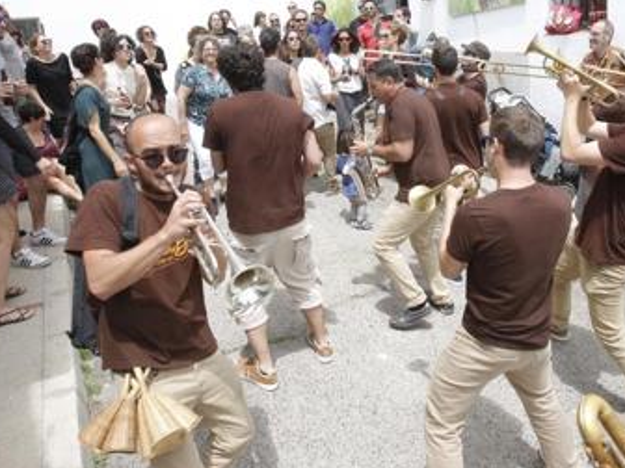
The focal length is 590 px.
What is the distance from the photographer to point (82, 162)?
17.1 feet

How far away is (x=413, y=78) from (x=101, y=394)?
3.99 m

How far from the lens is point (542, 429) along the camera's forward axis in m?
2.66

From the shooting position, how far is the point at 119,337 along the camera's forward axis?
2309 millimetres

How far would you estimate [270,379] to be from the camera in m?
3.87

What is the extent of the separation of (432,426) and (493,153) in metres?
1.21

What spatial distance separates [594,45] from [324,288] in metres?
3.34

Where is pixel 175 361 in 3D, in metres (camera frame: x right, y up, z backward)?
(-0.52, -0.49, -2.36)

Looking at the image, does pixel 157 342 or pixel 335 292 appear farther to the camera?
pixel 335 292

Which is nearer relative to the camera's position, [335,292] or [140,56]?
[335,292]

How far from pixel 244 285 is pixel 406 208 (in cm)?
228

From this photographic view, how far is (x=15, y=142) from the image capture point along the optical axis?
14.1 ft

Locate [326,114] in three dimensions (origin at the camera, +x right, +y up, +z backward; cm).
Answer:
(19, 146, -723)

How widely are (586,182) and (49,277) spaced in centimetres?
449

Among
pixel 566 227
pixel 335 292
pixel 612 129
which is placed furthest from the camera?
pixel 335 292

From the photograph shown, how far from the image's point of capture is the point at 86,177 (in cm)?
525

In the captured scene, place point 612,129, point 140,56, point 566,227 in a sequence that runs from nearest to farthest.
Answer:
1. point 566,227
2. point 612,129
3. point 140,56

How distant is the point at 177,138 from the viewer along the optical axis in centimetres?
225

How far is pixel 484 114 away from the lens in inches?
184

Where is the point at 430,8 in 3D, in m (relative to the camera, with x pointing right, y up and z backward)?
(2.14, 4.06, -10.48)

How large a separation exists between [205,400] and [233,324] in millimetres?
2376

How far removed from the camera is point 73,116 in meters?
5.27
